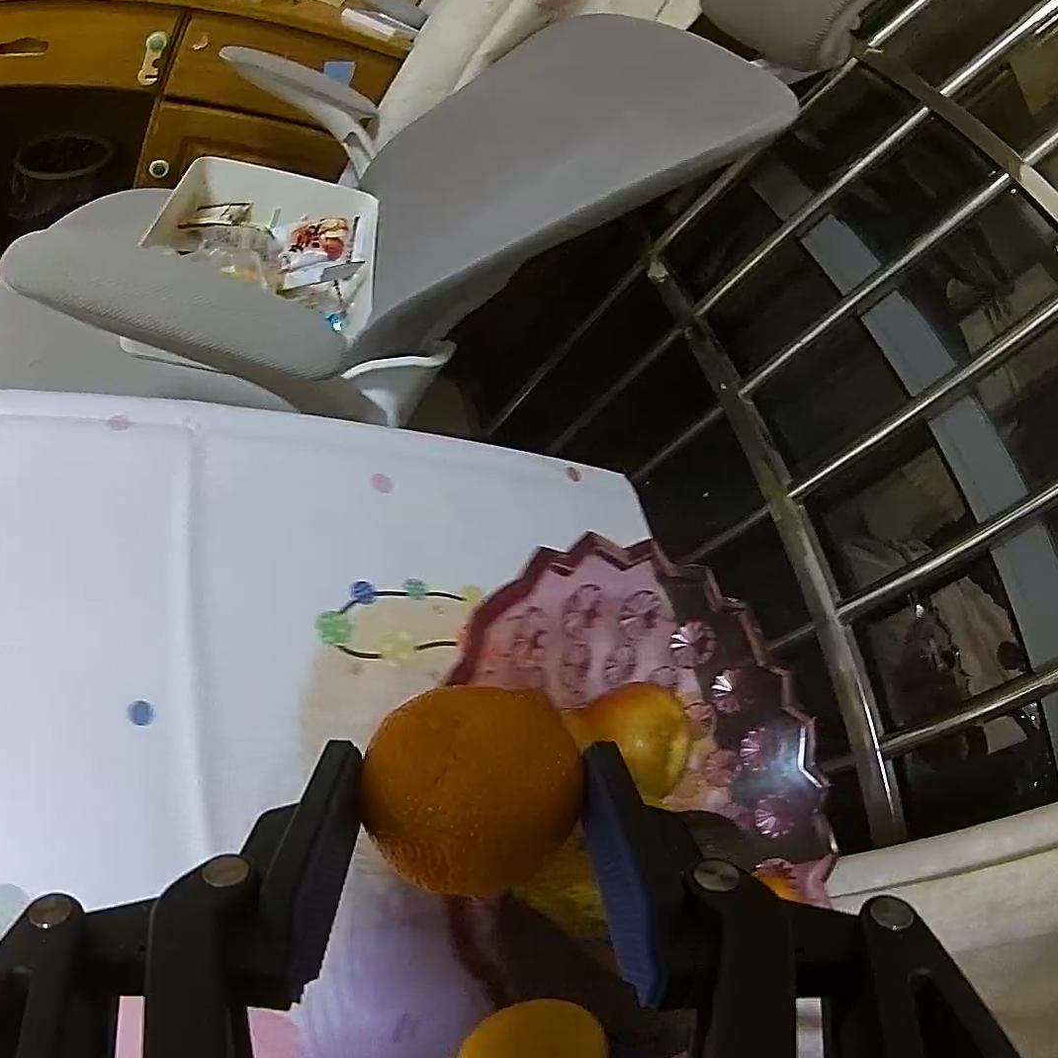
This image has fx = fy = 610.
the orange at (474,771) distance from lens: 0.102 m.
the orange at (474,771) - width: 0.040 m.
